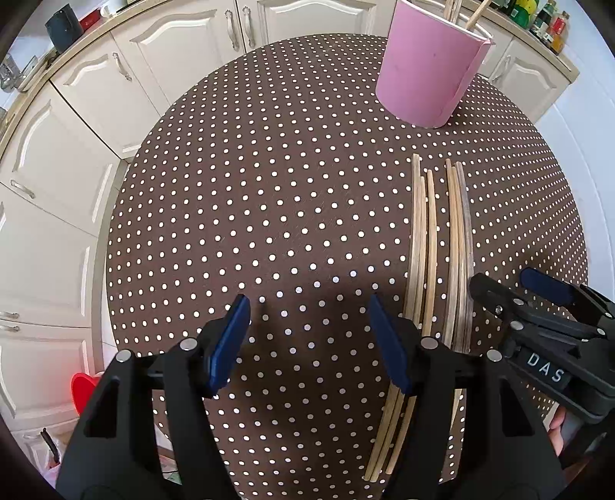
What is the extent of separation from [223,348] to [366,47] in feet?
1.128

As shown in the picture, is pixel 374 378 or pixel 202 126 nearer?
pixel 374 378

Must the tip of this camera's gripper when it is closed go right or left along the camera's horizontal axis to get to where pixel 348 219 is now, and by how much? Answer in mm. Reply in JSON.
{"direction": "right", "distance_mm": 26}

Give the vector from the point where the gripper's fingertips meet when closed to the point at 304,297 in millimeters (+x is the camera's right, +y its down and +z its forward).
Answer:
(-3, 2, 12)

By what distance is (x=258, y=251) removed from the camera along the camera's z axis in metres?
0.151

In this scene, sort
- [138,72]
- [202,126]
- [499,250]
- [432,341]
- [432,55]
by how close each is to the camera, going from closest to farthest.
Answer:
1. [432,341]
2. [432,55]
3. [499,250]
4. [202,126]
5. [138,72]

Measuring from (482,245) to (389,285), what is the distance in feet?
0.300

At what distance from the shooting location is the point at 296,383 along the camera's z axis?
0.416 ft

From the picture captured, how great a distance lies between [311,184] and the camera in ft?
0.543

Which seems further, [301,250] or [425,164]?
[425,164]

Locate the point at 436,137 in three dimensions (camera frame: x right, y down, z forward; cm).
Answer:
(11.8, -9.3, 18.3)

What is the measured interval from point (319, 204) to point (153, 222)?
131mm

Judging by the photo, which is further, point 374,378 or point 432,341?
point 374,378

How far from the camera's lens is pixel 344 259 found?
15.0 cm

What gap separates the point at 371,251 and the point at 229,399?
13.7 cm

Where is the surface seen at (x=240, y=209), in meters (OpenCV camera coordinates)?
(-0.048, -0.020, 0.160)

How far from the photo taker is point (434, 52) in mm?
111

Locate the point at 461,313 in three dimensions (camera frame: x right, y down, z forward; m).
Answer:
(0.107, 0.053, 0.135)

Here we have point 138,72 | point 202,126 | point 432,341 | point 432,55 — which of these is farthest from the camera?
point 138,72

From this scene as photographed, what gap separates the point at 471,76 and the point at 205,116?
0.237 m

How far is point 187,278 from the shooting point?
0.477ft

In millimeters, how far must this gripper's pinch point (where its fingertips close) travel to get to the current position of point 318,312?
16

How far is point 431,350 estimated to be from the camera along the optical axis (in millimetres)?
69

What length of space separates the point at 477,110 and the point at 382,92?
13.6cm

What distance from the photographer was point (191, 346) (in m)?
0.073

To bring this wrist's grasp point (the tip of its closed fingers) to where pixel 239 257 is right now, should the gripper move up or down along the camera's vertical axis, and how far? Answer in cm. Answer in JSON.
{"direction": "up", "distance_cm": 2.2}

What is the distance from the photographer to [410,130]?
0.602 ft
